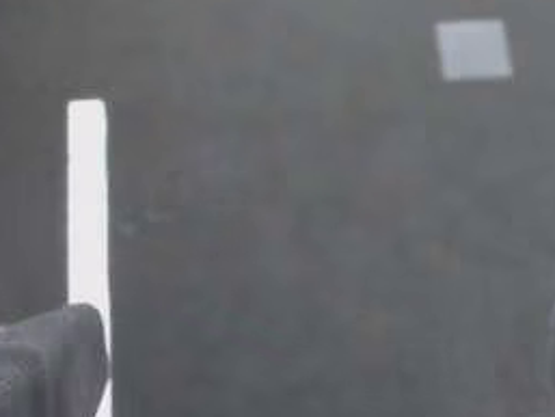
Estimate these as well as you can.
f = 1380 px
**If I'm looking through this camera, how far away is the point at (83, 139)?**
~35.8 cm.

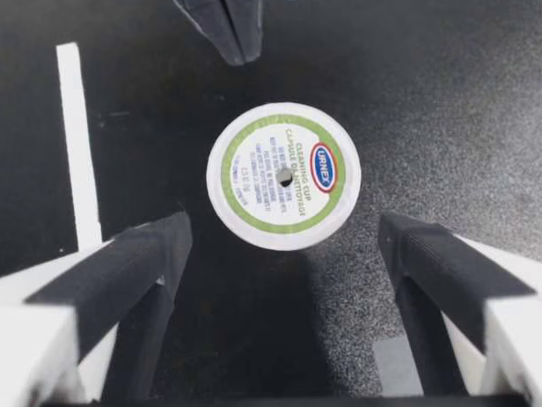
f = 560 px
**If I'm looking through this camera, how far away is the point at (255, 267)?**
~21.1 cm.

